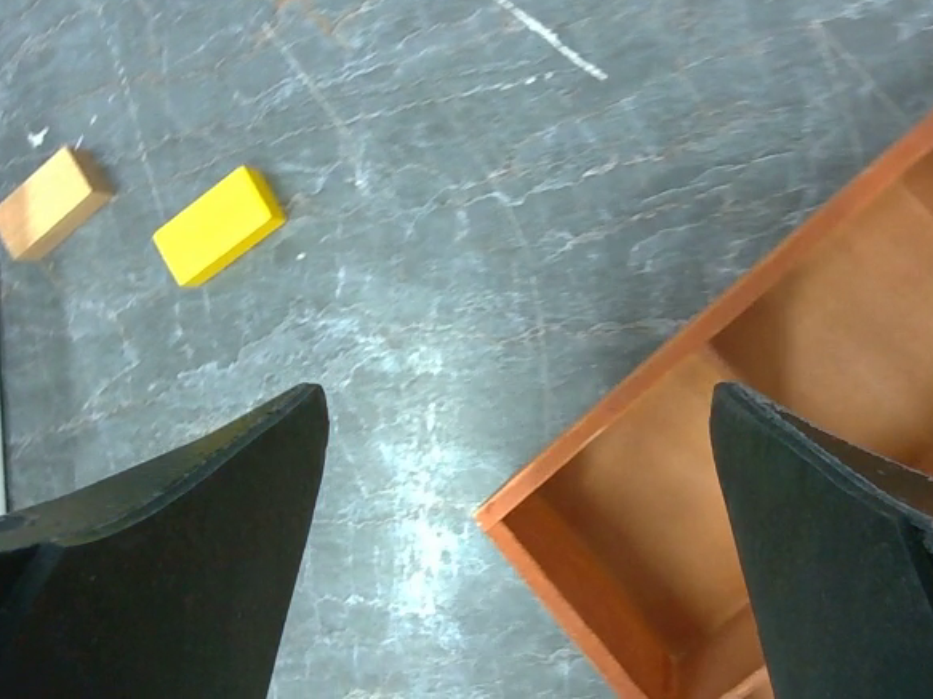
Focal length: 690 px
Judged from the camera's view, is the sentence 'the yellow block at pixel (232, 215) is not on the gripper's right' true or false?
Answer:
True.
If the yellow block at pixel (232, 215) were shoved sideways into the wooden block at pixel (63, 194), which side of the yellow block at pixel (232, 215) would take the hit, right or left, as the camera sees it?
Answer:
Left.
